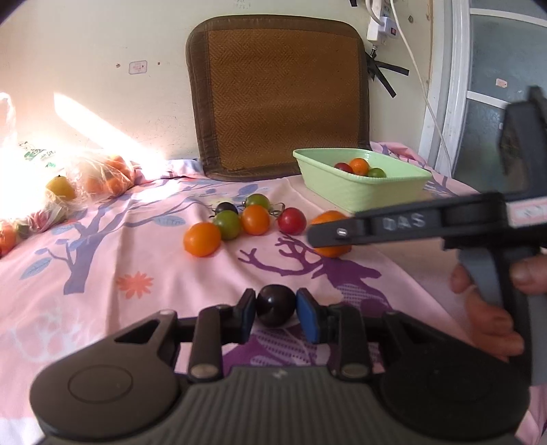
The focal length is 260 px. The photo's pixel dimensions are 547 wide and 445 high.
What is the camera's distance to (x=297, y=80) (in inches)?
17.29

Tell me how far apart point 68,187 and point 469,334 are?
49.9 cm

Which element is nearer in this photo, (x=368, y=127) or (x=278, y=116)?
(x=278, y=116)

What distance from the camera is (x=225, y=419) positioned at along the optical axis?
0.137 ft

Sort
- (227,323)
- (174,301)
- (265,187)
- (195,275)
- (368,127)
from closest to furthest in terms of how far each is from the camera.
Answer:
1. (227,323)
2. (174,301)
3. (195,275)
4. (265,187)
5. (368,127)

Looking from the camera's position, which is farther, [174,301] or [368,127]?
[368,127]

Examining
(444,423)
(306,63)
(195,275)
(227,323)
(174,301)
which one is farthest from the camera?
(306,63)

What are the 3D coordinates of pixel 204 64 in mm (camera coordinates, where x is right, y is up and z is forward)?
(-134, 303, 365)

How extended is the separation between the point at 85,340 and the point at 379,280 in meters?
0.23

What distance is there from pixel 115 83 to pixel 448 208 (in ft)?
1.66

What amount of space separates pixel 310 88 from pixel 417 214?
0.45m

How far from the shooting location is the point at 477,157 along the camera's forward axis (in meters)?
0.53

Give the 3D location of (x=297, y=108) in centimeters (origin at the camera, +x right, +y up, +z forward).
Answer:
(3.6, 25.6, 46.8)

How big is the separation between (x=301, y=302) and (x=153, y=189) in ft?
1.12

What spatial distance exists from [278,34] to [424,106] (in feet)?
1.65

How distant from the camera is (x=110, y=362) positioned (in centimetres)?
5.3

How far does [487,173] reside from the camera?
510 millimetres

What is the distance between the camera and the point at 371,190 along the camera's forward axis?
0.28 meters

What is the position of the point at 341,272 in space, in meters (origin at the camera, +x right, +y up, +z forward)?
(0.052, -0.032, 0.212)

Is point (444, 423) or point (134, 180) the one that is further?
point (134, 180)

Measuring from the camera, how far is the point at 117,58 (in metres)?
0.30

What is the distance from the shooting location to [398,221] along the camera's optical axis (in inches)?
4.72

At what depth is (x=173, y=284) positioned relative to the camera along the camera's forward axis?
0.19 m
